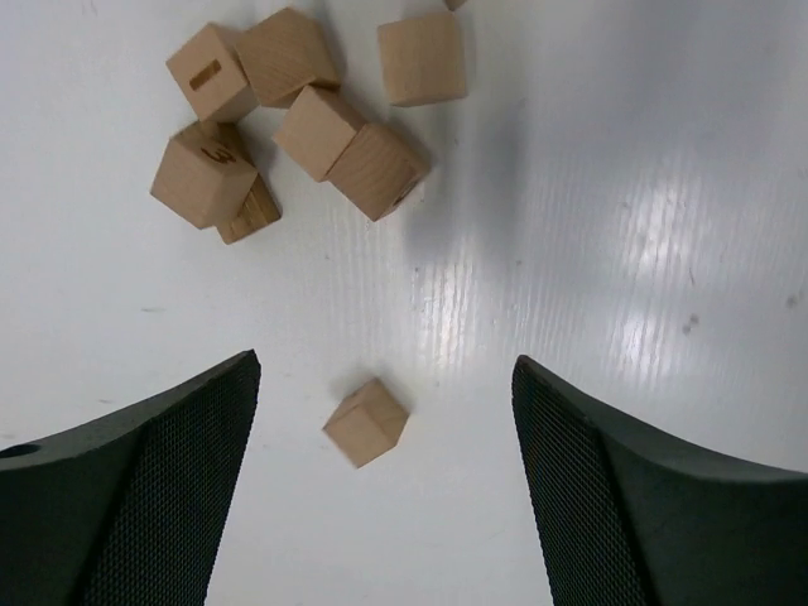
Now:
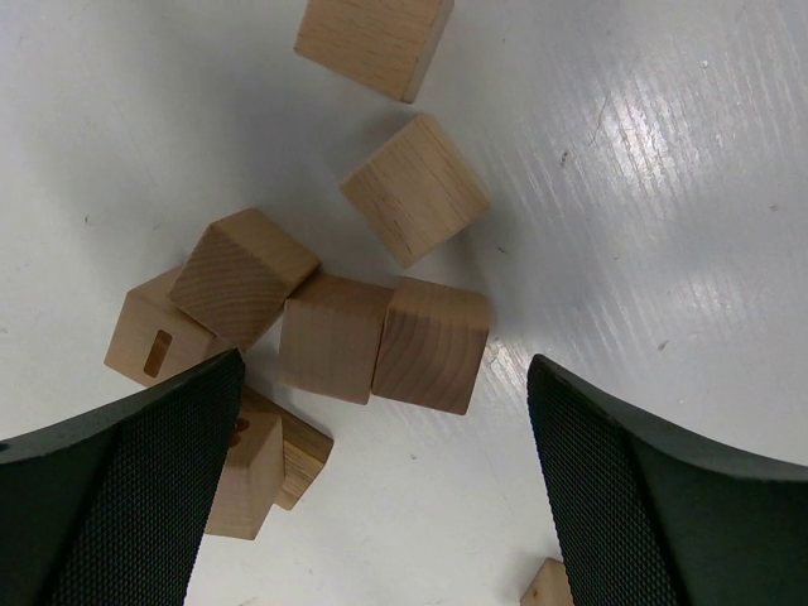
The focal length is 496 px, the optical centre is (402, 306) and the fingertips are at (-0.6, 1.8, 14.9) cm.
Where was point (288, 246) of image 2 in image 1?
[326, 58]
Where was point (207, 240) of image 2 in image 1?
[279, 16]
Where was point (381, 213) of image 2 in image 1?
[393, 60]
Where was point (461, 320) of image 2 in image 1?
[405, 156]
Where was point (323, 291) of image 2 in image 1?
[332, 98]
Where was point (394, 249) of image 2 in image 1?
[387, 85]
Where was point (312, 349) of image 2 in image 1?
[305, 125]
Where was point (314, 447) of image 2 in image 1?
[267, 209]
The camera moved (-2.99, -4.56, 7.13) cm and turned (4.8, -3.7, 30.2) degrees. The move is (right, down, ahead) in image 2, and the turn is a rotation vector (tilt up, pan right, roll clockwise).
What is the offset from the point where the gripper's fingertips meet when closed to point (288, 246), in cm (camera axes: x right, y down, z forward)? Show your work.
In image 1: (326, 58)
Lens distortion: small
Corrected for the turn = (326, 58) rotated by (-4.8, 3.7, -30.2) degrees = (261, 169)
Shift in y = 169 - 246 = -77 px
Pixels from centre = 169 - 306 = -137 px
Depth = (focal length × move down - pixels from centre × move ahead) / shift = (496 × (-4.56) - (-137) × 7.13) / (-77) = (-2261.76 - (-976.81)) / (-77) = -1284.95 / (-77) = 16.7 cm
Right of the camera = (x - centre x) × depth / focal length = (288 - 402) × 16.7 / 496 = -3.8 cm
Down from the camera = (y - centre y) × depth / focal length = (246 - 306) × 16.7 / 496 = -2.0 cm
From the fingertips = (right, down, depth) - fingertips = (-3.8, -2.0, 16.7) - (-0.6, 1.8, 14.9) = (-3.2, -3.8, 1.8) cm
Between the fingers? no
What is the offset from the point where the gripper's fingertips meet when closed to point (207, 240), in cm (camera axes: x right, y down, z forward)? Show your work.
In image 1: (279, 16)
Lens distortion: small
Corrected for the turn = (279, 16) rotated by (-4.8, 3.7, -30.2) degrees = (204, 159)
Shift in y = 159 - 240 = -81 px
Pixels from centre = 159 - 306 = -147 px
Depth = (focal length × move down - pixels from centre × move ahead) / shift = (496 × (-4.56) - (-147) × 7.13) / (-81) = (-2261.76 - (-1048.11)) / (-81) = -1213.65 / (-81) = 15.0 cm
Right of the camera = (x - centre x) × depth / focal length = (207 - 402) × 15.0 / 496 = -5.9 cm
Down from the camera = (y - centre y) × depth / focal length = (240 - 306) × 15.0 / 496 = -2.0 cm
From the fingertips = (right, down, depth) - fingertips = (-5.9, -2.0, 15.0) - (-0.6, 1.8, 14.9) = (-5.3, -3.8, 0.1) cm
Between the fingers? no
